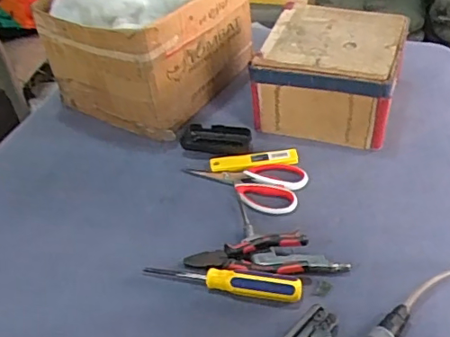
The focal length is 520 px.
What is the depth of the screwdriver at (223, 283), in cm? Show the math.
Edges: (143, 272), (303, 292)
Physical size across the line of sight ≈ 19.6 cm
Size in pixels = √((303 - 143)² + (292 - 272)²) = 161 px
Depth = focal length · physical size / size in pixels = 520 · 19.6 / 161 = 63.3 cm
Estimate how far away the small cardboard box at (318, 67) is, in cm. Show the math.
Edges: (251, 59), (396, 85)
Physical size across the line of sight ≈ 24.1 cm
Size in pixels = √((396 - 251)² + (85 - 59)²) = 147 px
Depth = focal length · physical size / size in pixels = 520 · 24.1 / 147 = 85.3 cm
